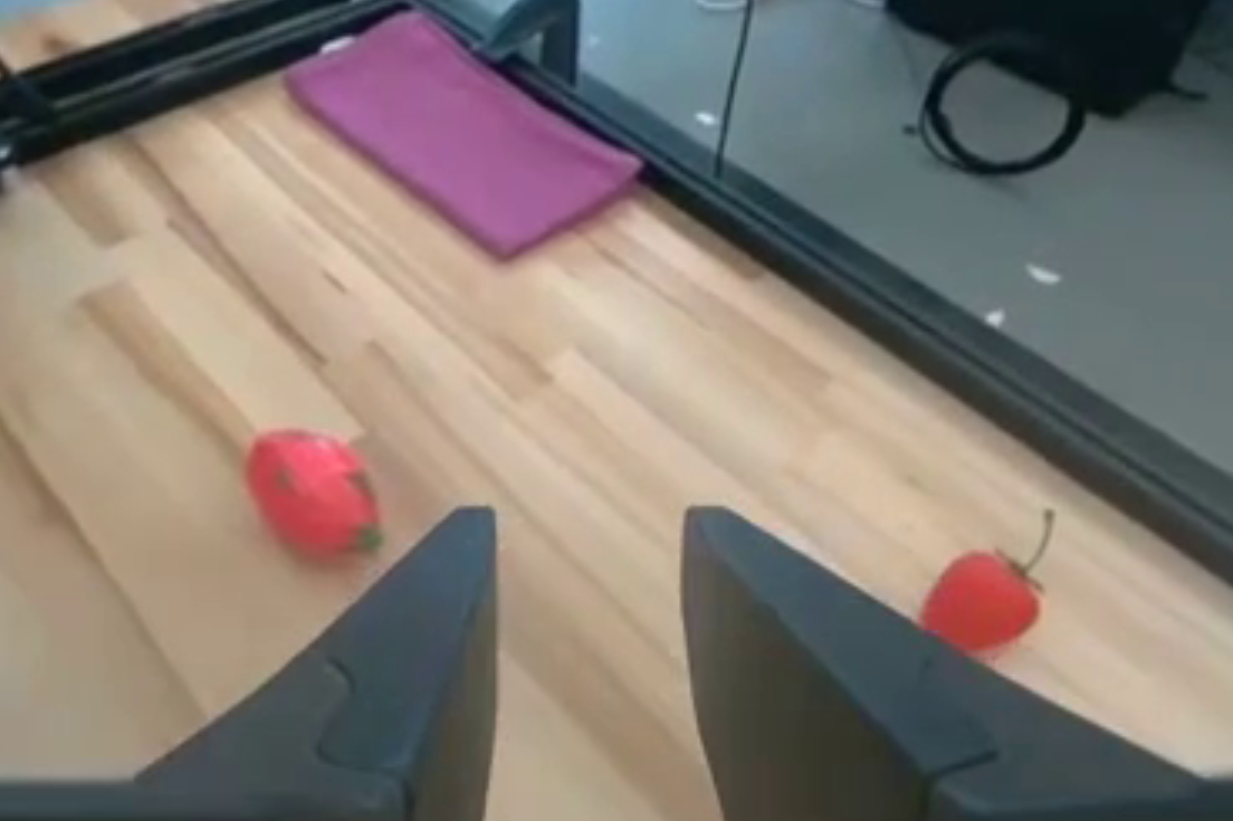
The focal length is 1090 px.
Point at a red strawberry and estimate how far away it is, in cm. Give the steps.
Pixel: (983, 601)
Endpoints: (979, 553), (1021, 634)
Apparent size = sqrt((1021 - 979)**2 + (634 - 553)**2) = 91 px
Actual size ~ 3.6 cm
Depth = focal length * actual size / apparent size = 1090 * 3.6 / 91 = 43.1 cm
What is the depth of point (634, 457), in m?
0.532
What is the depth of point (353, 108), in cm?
71.4
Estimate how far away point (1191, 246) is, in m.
2.033
